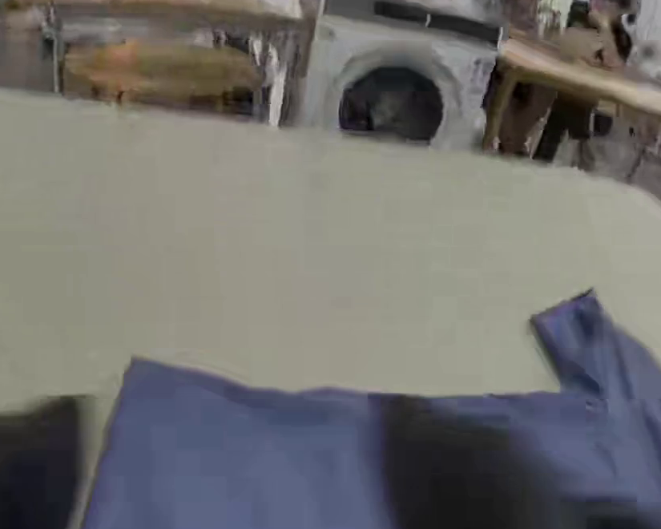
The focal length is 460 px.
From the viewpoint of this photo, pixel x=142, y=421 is 32.3 centimeters away.
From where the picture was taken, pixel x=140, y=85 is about 130.3 centimeters away.
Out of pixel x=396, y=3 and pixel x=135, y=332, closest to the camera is pixel x=135, y=332.
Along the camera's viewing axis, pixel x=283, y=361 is 42.3 centimeters out.
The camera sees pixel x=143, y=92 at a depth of 127.7 centimeters.
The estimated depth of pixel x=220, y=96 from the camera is 140.8 centimeters.
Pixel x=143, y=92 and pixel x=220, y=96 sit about 26.3 centimeters from each other.
